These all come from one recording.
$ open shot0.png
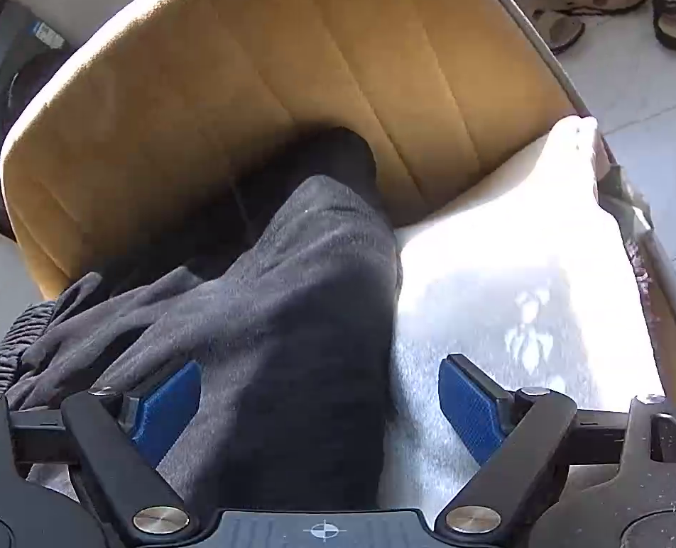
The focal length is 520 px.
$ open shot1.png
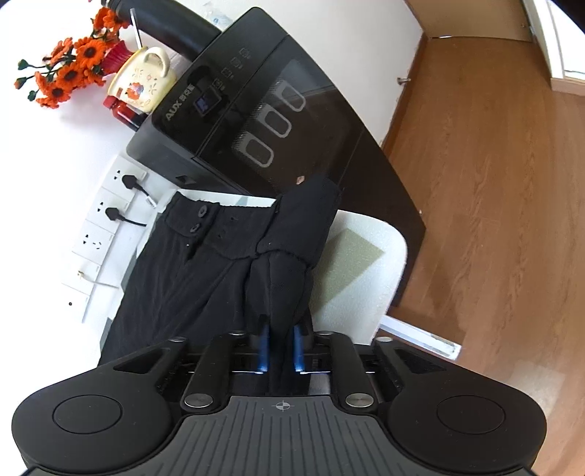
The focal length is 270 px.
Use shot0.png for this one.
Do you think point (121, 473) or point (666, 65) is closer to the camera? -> point (121, 473)
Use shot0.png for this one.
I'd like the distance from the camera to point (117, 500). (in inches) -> 2.5
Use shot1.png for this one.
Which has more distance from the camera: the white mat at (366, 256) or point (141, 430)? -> white mat at (366, 256)
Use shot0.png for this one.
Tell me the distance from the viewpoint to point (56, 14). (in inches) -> 44.2
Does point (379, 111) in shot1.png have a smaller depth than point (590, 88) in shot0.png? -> No
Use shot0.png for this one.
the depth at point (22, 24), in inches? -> 46.5
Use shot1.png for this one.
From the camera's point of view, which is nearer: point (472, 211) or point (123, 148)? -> point (123, 148)
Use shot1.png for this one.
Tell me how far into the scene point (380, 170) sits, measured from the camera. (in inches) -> 25.5
